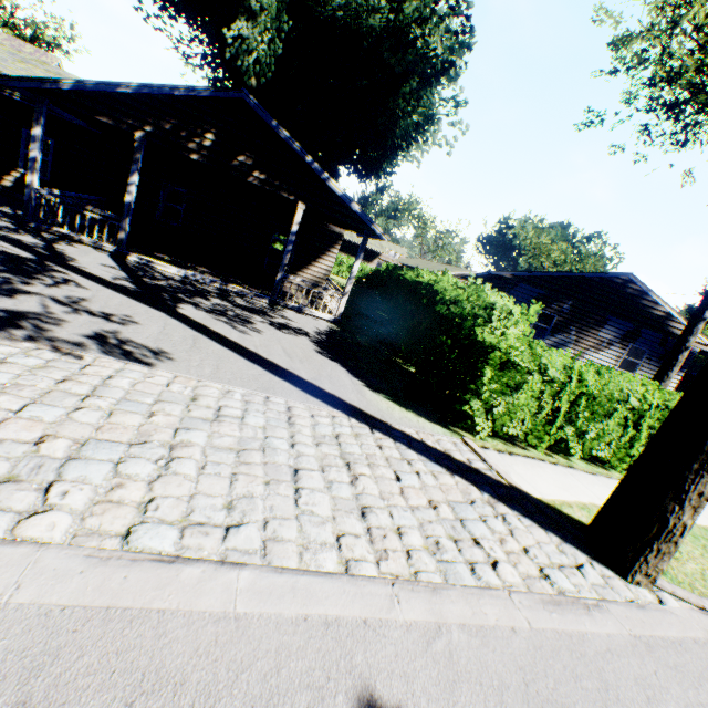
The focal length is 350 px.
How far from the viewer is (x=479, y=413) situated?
7.15 m

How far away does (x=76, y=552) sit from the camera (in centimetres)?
247

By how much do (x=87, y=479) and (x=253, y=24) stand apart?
2322 centimetres

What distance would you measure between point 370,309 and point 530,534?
59.2ft

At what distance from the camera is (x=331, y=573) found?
3066mm

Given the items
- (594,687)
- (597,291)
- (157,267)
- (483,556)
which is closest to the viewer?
(594,687)

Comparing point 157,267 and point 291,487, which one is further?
point 157,267

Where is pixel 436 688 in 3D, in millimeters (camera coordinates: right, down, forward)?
(580, 2356, 2492)

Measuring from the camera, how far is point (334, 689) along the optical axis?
227cm

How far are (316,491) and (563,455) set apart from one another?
21.9 feet

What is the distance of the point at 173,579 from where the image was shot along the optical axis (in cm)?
254

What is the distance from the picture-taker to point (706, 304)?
50.3ft

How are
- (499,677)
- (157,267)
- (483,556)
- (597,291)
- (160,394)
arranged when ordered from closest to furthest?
(499,677) < (483,556) < (160,394) < (157,267) < (597,291)

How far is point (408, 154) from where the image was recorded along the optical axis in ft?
98.3

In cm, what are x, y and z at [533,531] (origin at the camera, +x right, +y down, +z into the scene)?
(244, 241, 480)

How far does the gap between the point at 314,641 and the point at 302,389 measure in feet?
14.4

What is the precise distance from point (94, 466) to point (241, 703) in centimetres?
227

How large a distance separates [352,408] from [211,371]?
8.42ft

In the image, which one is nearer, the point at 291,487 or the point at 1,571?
the point at 1,571

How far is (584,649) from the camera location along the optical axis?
3266 mm

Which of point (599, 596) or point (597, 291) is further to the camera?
point (597, 291)

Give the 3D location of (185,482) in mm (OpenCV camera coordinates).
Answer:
(-1607, 1228, 3373)

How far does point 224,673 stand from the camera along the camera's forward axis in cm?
215
